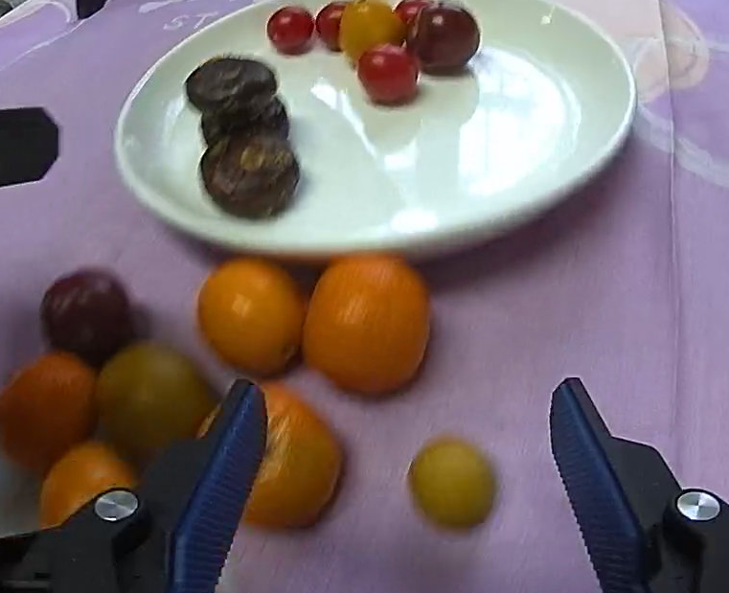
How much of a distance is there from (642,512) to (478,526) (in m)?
0.096

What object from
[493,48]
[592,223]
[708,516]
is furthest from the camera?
[493,48]

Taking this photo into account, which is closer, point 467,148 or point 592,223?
point 592,223

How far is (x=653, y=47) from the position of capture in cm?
29.4

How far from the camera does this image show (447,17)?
286 mm

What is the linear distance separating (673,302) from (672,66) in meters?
0.167

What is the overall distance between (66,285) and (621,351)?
0.664 feet

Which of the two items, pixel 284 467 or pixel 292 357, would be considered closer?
pixel 284 467

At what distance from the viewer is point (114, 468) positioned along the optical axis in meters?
0.163

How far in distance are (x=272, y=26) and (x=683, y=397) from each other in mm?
305

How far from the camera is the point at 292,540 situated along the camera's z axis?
0.555 ft

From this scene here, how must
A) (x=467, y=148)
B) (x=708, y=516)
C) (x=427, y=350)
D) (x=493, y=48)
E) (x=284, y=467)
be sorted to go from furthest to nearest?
(x=493, y=48), (x=467, y=148), (x=427, y=350), (x=284, y=467), (x=708, y=516)

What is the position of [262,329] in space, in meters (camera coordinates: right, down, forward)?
(-0.033, 0.011, 0.189)

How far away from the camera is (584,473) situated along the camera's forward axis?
0.096 meters

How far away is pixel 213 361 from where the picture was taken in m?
0.214

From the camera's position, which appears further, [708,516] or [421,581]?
[421,581]

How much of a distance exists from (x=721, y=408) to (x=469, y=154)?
0.511 feet

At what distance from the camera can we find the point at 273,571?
16.3 centimetres

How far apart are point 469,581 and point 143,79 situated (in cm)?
28.7

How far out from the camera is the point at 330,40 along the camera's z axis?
1.087 ft

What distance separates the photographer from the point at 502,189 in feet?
0.789

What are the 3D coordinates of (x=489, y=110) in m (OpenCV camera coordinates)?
(0.062, -0.093, 0.281)

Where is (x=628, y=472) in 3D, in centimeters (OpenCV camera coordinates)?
(4.2, 2.9, 8.6)
